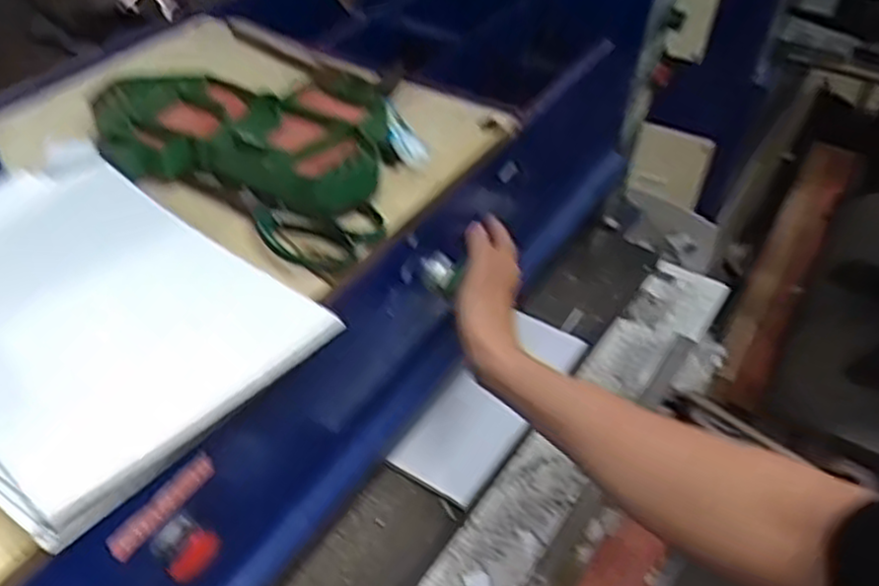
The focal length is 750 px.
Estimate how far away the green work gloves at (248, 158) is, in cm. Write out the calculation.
Endpoints: (95, 145), (381, 166)
Real size ≈ 25.6 cm
Size in the image = sqrt((381 - 95)^2 + (166 - 145)^2) = 287 px
Depth = focal length * real size / size in the image = 750 * 25.6 / 287 = 66.9 cm
